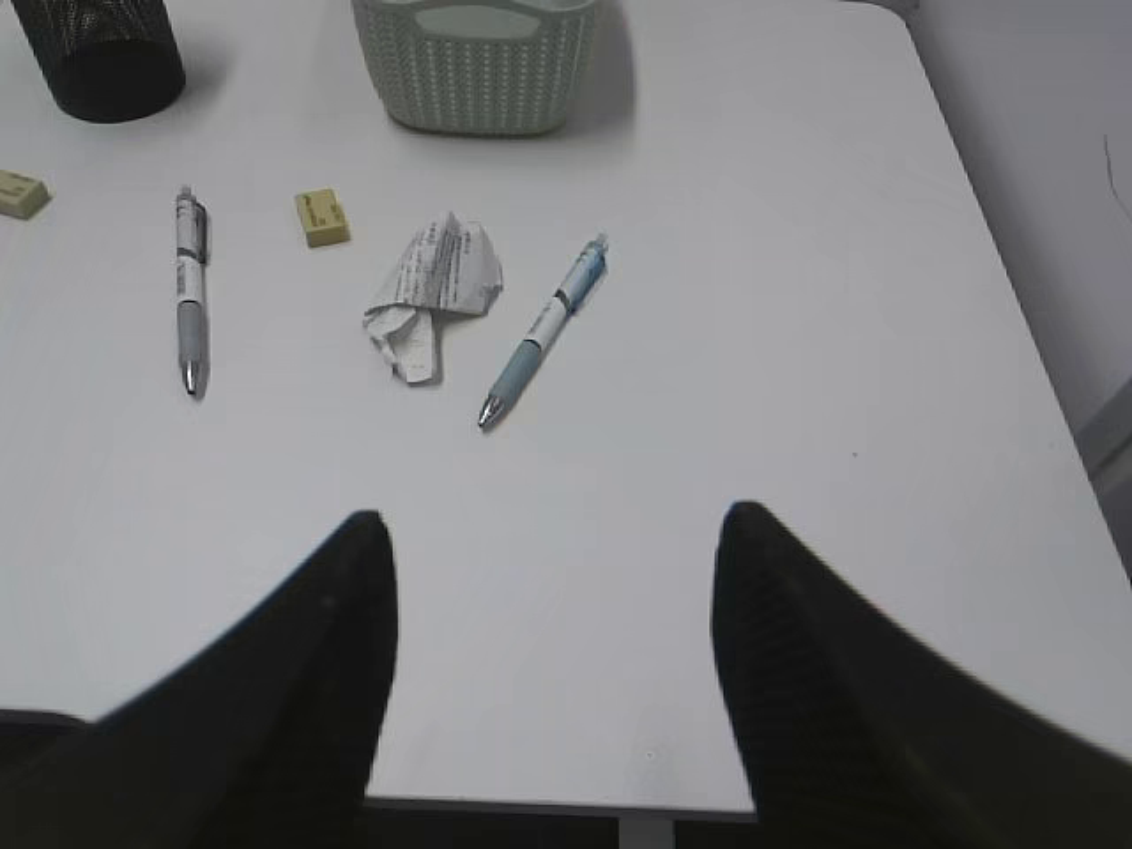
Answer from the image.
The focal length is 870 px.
Query: How much is the distance from the eraser seen at (321, 213) to the pen seen at (588, 269)?
Result: 14.8 centimetres
Query: How wide is the eraser seen at (321, 213), so I know how far to open the claw?
Result: 2.2 centimetres
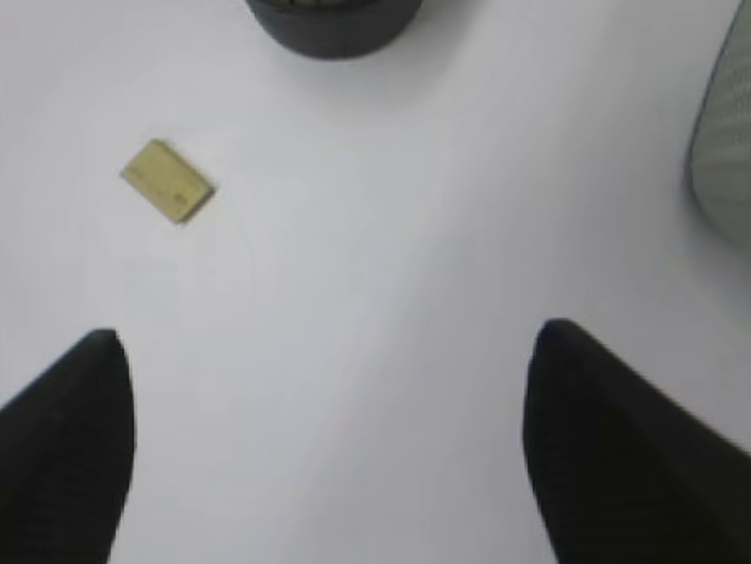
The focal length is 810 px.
Query: How wide is the small yellow eraser seen at (176, 189), so I know how far to open the claw?
Result: 2.1 centimetres
